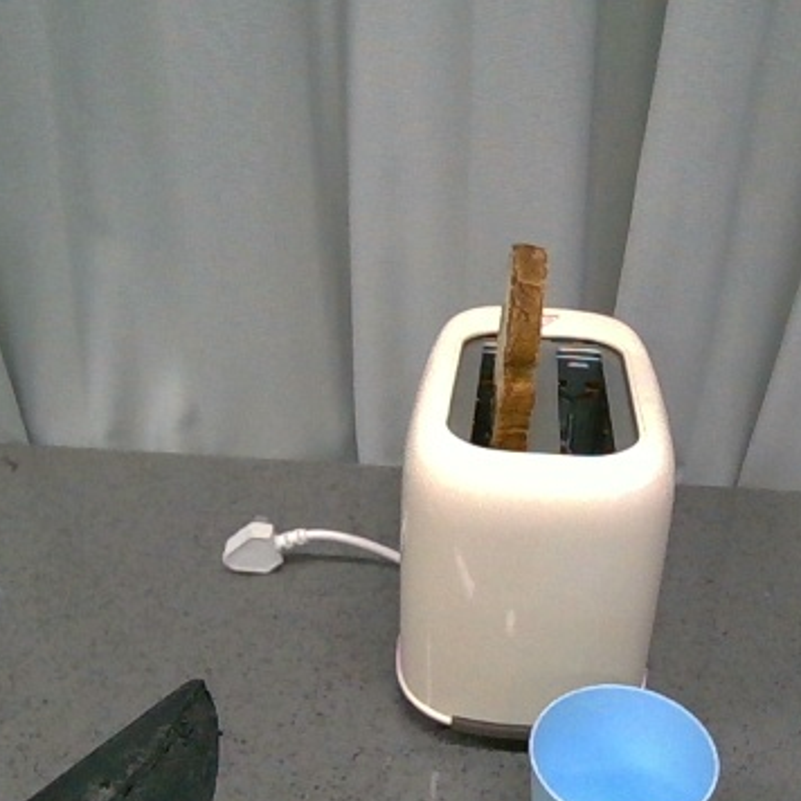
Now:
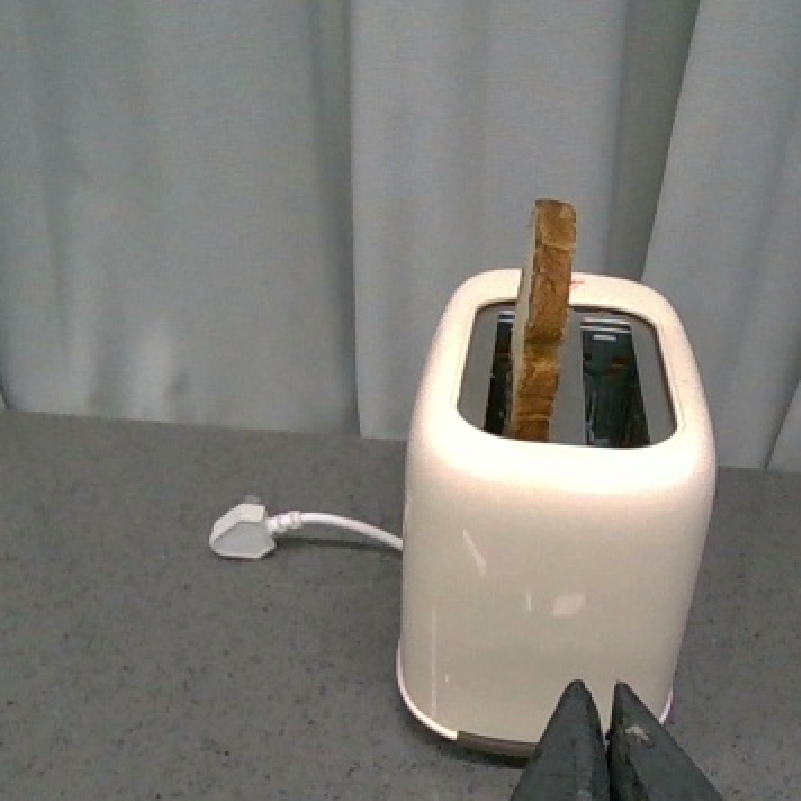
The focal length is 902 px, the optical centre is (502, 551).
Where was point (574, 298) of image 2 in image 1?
[549, 329]
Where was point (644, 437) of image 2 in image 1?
[611, 446]
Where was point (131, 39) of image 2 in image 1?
[150, 108]
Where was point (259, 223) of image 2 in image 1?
[265, 269]
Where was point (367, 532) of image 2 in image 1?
[367, 546]
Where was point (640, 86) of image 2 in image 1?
[607, 142]
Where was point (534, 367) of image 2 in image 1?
[512, 387]
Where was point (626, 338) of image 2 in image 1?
[597, 365]
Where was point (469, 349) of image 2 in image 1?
[456, 377]
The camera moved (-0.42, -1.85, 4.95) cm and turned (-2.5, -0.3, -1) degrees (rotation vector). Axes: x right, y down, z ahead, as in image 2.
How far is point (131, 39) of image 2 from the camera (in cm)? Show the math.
In image 1: (150, 108)
Lens distortion: small
With the camera's turn undone = (150, 108) rotated by (2.5, 0.3, 1) degrees = (156, 53)
Disparity in x = 156 - 131 = 25 px
Pixels from centre = 156 - 502 = -346 px
Depth = (focal length * move right - pixels from centre * move ahead) / disparity = (902 * (-0.42) - (-346) * 4.95) / 25 = (-378.84 - (-1712.7)) / 25 = 1333.86 / 25 = 53.4 cm
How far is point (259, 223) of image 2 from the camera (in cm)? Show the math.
In image 1: (265, 269)
Lens distortion: small
With the camera's turn undone = (265, 269) rotated by (2.5, 0.3, 1) degrees = (272, 221)
Disparity in x = 272 - 259 = 13 px
Pixels from centre = 272 - 502 = -230 px
Depth = (focal length * move right - pixels from centre * move ahead) / disparity = (902 * (-0.42) - (-230) * 4.95) / 13 = (-378.84 - (-1138.5)) / 13 = 759.66 / 13 = 58.4 cm
